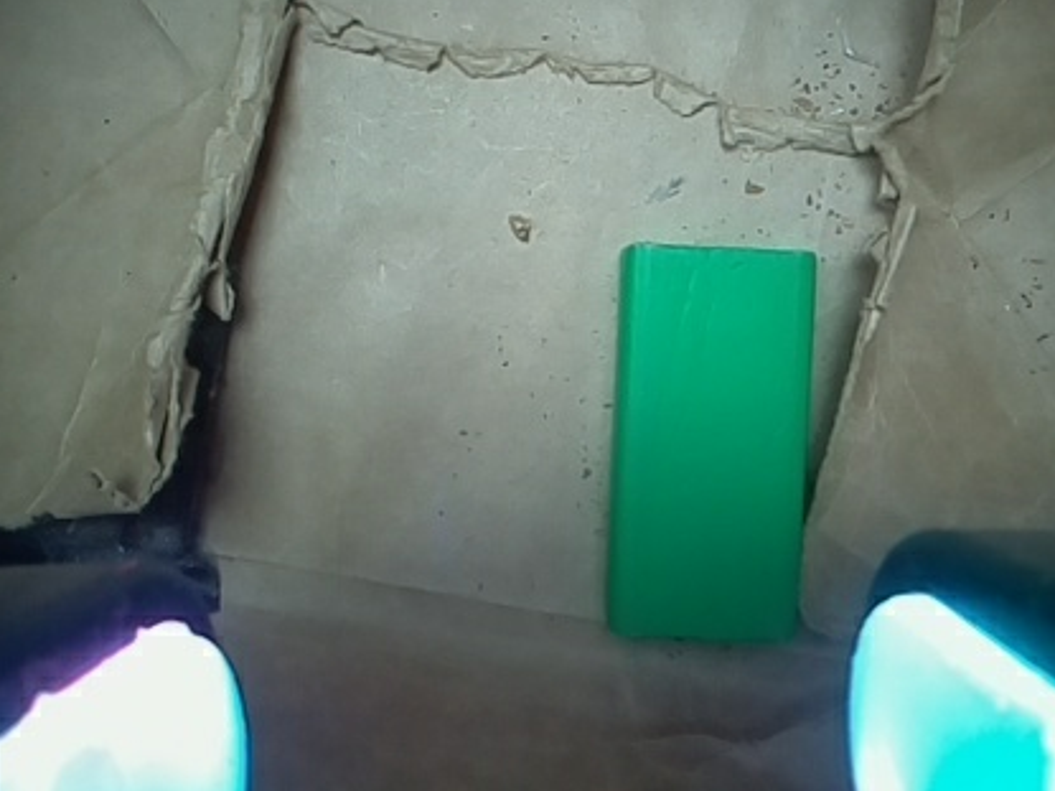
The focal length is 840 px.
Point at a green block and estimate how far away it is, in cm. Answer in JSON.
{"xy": [715, 329], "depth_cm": 12.6}
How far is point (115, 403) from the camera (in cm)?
13.5
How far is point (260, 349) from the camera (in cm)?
13.8
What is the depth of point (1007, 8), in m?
0.13
